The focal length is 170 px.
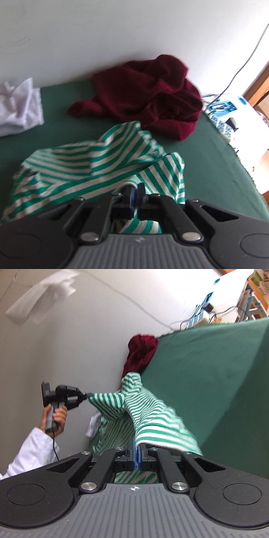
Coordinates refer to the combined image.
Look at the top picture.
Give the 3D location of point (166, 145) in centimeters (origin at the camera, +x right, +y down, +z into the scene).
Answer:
(7.6, 2.7, 41.2)

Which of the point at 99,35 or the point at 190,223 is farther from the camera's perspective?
the point at 99,35

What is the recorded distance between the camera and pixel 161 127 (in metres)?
0.412

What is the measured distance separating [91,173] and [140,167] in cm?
9.1

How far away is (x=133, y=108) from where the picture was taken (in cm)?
42.7

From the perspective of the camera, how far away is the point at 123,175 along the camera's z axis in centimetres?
30.7

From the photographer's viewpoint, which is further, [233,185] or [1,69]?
[233,185]

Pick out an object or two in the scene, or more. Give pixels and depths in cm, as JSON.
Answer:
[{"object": "green tablecloth", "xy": [217, 157], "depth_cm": 44.1}, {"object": "green-and-white striped garment", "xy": [99, 166], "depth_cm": 30.5}, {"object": "crumpled maroon garment", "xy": [154, 101], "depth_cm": 44.0}]

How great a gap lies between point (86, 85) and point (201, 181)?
0.404m

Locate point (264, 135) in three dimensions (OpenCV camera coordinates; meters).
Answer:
(0.812, -0.004, 0.860)

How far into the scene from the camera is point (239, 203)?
0.362 meters

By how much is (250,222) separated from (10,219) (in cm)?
31.6

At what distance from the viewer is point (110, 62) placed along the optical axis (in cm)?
48.9

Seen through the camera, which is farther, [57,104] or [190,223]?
[57,104]

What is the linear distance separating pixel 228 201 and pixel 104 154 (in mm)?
319

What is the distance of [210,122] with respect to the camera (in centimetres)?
52.7

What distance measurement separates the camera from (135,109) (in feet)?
1.406

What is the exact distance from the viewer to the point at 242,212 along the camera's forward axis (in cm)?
34.7
